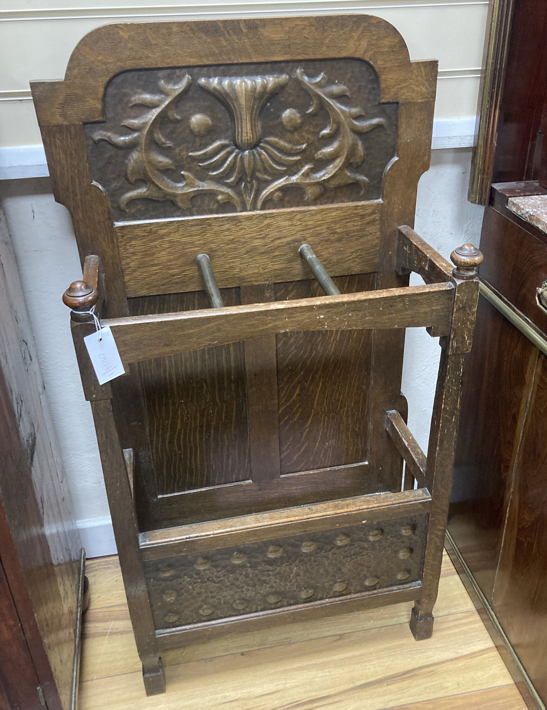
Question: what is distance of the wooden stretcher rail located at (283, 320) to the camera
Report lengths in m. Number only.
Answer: 1.28

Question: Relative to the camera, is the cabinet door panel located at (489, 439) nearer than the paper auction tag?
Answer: no

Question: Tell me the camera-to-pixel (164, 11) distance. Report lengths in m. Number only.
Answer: 1.41

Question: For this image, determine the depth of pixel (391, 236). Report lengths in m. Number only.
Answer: 1.52

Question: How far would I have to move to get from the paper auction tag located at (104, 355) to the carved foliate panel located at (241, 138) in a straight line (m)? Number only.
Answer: 0.41

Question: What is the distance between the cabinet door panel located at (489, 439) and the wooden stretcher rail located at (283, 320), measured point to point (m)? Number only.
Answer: 0.58

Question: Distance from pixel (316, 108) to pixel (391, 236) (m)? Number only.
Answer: 0.25

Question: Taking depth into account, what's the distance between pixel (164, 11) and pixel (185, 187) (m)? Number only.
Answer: 0.27

